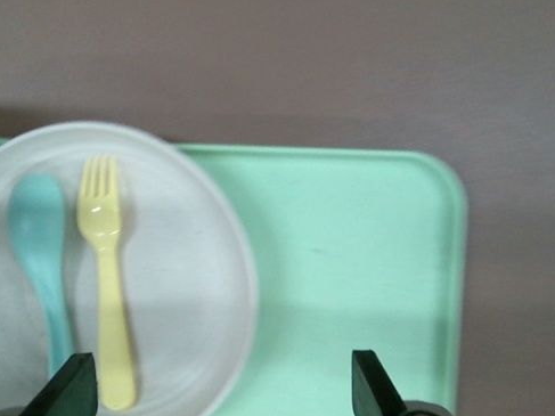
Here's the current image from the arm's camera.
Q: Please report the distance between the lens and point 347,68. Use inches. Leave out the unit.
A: 10.7
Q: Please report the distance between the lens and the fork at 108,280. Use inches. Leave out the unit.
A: 10.7
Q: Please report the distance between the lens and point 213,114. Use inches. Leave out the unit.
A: 10.8
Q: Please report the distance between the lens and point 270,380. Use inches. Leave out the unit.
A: 11.1
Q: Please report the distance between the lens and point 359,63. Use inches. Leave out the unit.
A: 10.7
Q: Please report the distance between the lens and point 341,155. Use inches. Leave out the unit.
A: 10.7
